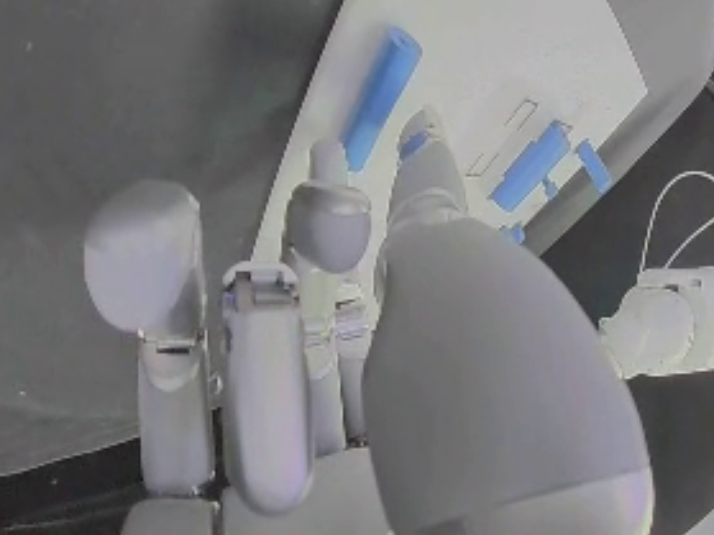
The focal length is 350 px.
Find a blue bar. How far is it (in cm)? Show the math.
Position in the image: (546, 152)
Edge pixels: (497, 202), (565, 134)
Span in pixels = √((565 - 497)² + (202 - 134)²) = 96 px
Real span ≈ 6.1 cm
Distance = focal length · real span / span in pixels = 350 · 6.1 / 96 = 22.2 cm
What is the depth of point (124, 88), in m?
0.082
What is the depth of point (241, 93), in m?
0.111
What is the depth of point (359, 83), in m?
0.131
